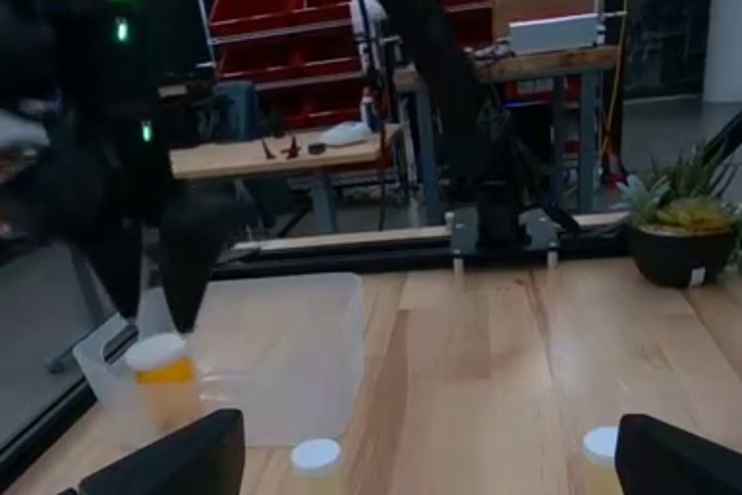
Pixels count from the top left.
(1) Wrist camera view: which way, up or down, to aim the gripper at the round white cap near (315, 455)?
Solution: down
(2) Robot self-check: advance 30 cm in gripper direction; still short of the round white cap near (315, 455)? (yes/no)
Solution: No.
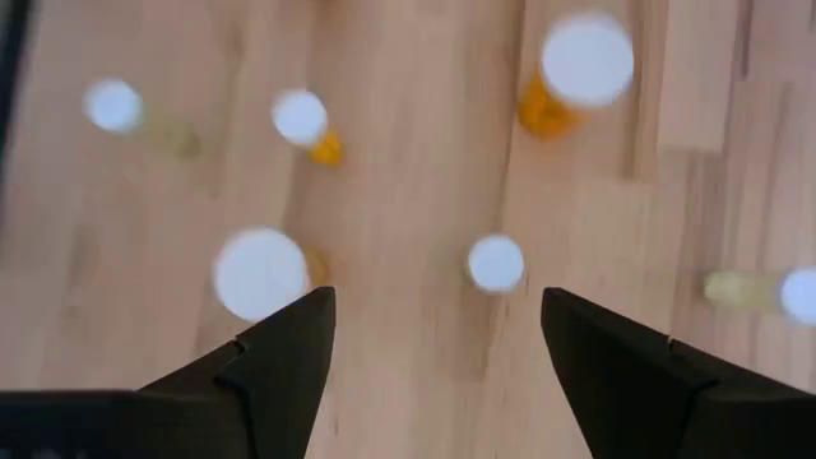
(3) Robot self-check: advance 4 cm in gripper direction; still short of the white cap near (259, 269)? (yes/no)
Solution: Yes.
